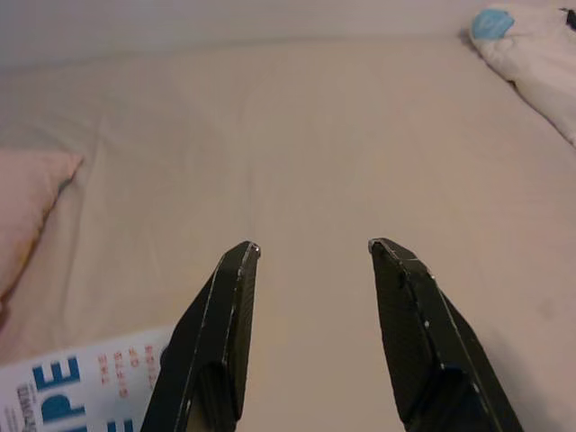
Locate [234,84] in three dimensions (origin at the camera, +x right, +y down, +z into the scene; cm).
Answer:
(-12.2, -27.2, 76.8)

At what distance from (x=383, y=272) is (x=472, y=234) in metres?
0.447

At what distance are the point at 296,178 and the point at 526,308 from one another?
1.114 ft

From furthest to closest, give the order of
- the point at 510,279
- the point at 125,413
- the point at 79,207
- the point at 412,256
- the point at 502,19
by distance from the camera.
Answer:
the point at 502,19 → the point at 79,207 → the point at 510,279 → the point at 125,413 → the point at 412,256

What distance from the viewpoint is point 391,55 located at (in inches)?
31.85

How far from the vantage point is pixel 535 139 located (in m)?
0.638

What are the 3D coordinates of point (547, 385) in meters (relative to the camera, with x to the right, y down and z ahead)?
(0.257, 0.173, 0.376)

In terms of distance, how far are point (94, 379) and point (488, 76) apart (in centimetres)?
85.5

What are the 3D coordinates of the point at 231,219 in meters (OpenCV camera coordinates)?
(-0.087, 0.006, 0.526)

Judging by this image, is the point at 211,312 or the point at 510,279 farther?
the point at 510,279

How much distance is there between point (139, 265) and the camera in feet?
1.625

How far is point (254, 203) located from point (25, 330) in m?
0.331

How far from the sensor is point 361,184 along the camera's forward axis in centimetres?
55.4

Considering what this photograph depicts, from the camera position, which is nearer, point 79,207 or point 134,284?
point 134,284

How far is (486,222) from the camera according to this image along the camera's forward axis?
505mm

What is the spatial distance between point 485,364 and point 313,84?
2.461 ft

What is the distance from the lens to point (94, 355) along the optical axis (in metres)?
0.359

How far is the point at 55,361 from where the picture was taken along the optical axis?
0.357 metres

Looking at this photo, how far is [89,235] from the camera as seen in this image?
53.9 cm

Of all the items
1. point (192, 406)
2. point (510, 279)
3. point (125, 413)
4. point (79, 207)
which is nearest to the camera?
point (192, 406)

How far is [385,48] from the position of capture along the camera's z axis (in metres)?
0.826

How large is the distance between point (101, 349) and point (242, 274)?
34.6 cm

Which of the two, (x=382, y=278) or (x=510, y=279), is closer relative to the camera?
(x=382, y=278)
